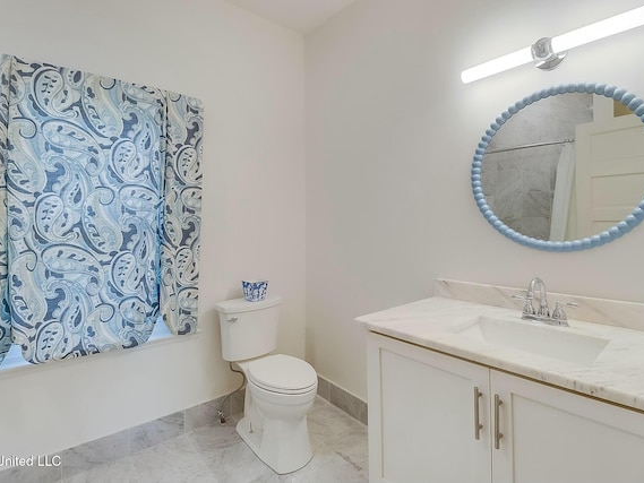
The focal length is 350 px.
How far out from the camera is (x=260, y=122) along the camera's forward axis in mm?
2322

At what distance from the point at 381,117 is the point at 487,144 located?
26.0 inches

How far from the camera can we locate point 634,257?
3.93 ft

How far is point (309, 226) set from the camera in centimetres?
254

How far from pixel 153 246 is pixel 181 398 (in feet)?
2.98

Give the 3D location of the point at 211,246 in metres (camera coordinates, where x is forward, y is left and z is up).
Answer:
(2.11, 0.68, -0.03)

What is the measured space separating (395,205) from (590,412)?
1289 mm

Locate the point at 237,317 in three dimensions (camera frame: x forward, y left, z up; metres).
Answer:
(1.98, 0.49, -0.43)

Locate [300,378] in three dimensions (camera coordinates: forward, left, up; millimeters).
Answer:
(1737, 109, -688)

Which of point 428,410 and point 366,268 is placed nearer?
point 428,410

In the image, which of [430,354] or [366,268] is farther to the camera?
[366,268]

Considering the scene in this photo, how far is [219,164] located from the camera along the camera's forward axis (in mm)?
2130

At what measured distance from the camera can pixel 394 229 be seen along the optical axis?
195 cm

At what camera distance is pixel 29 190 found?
4.91ft

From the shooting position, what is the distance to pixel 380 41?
1999 millimetres

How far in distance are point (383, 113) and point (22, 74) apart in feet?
5.61

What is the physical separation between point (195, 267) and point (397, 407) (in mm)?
1288

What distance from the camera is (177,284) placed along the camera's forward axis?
1.88m

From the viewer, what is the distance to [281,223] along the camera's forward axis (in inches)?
96.1

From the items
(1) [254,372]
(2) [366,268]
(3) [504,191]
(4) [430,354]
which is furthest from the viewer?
(2) [366,268]

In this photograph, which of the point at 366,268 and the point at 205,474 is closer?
the point at 205,474

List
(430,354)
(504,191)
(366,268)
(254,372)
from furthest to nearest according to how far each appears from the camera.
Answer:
(366,268)
(254,372)
(504,191)
(430,354)

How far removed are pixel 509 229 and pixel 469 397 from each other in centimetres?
77
